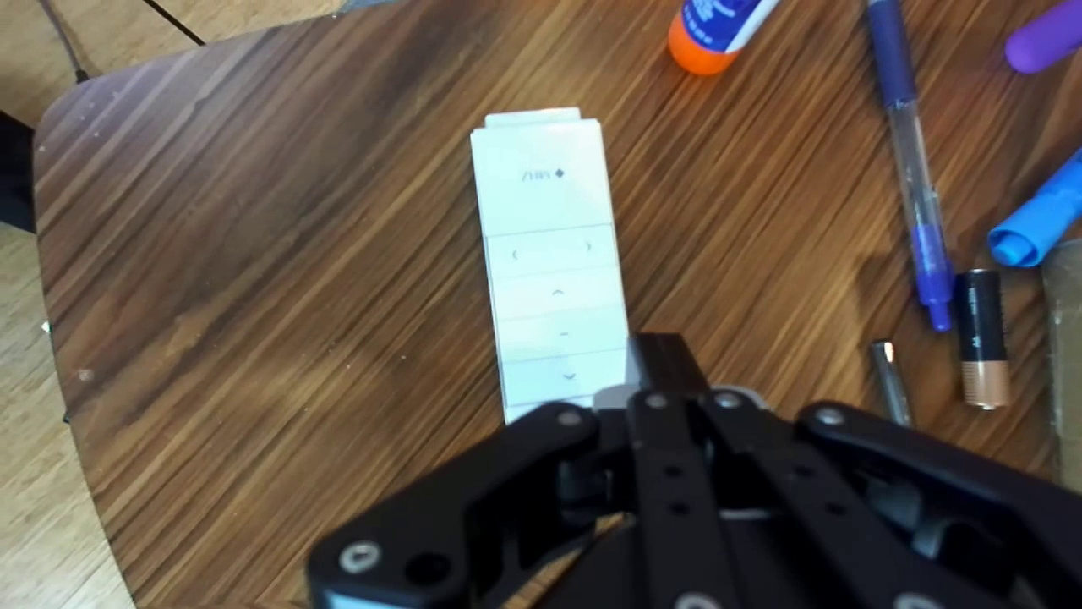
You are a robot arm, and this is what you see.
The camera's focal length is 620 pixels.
1. If you measured the battery with a tape, what would you get along its longest side? Use a full sentence.
The actual length of the battery is close to 4.9 cm.
2. What's the z-distance of the pen from the camera? Use a full sentence.
From the viewpoint of this photo, the pen is 22.6 cm away.
3. Distance between the battery at (982,338) and the pen at (914,160) please
Use a full sentence.
Going straight from the battery to the pen covers 6.8 cm.
